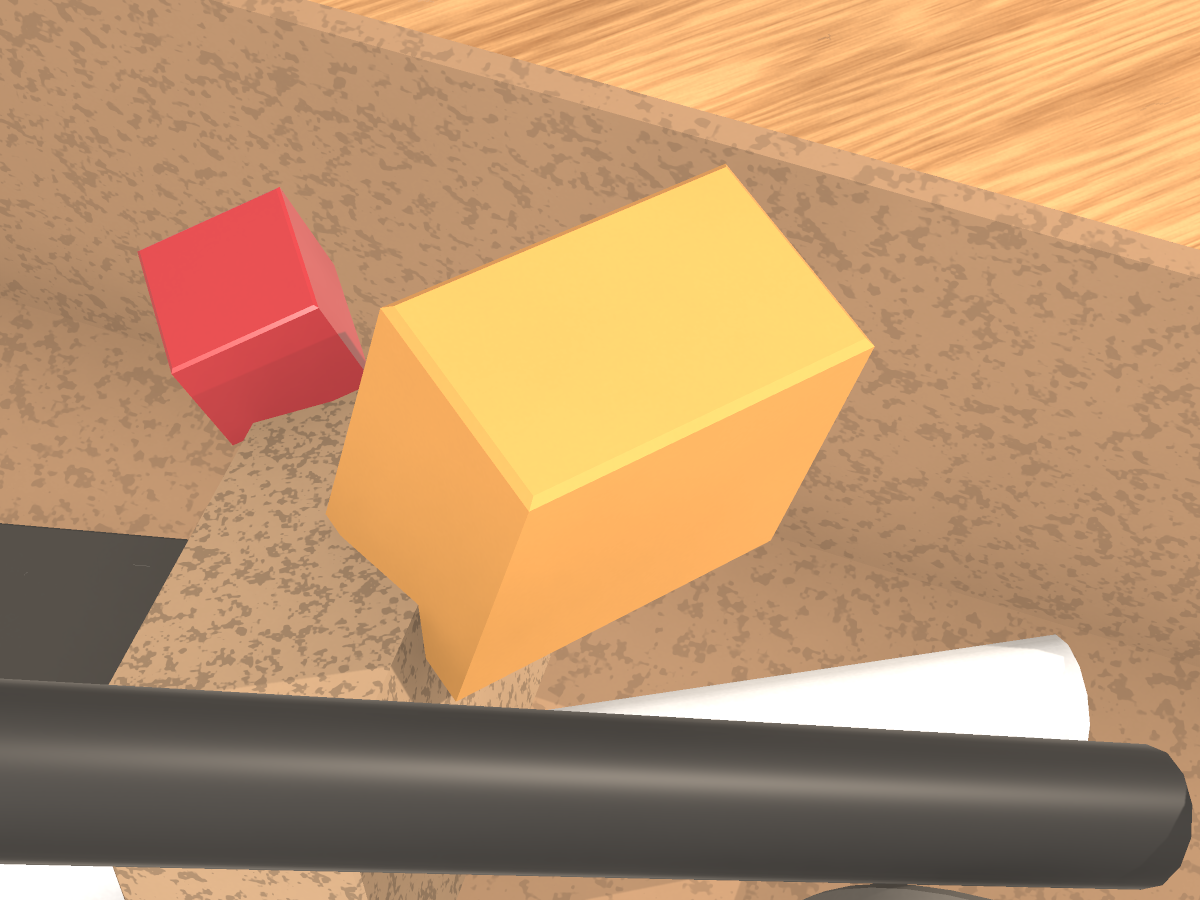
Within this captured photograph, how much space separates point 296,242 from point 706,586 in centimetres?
13.6

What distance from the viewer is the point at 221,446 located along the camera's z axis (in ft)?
1.834

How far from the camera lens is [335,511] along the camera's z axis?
433 mm

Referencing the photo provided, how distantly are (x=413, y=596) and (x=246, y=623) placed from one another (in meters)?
0.027

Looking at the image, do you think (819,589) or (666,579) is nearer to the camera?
(666,579)

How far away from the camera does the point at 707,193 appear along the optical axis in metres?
0.415

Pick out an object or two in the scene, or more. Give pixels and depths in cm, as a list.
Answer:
- block (590, 423): 38.5 cm

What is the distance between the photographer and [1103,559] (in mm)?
514

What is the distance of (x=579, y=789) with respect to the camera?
38.4 centimetres

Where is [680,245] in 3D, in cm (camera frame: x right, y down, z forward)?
(1.3, -3.2, 40.7)

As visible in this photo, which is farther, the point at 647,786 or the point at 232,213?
the point at 232,213

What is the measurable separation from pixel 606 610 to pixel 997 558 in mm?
124

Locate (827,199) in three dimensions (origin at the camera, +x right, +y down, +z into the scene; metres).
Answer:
(0.040, -0.044, 0.457)

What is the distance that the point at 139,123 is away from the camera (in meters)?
0.510

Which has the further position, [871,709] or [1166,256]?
[871,709]

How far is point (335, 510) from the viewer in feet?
1.419

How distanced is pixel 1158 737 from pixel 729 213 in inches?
6.76

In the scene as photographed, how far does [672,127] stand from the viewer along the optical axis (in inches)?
18.01
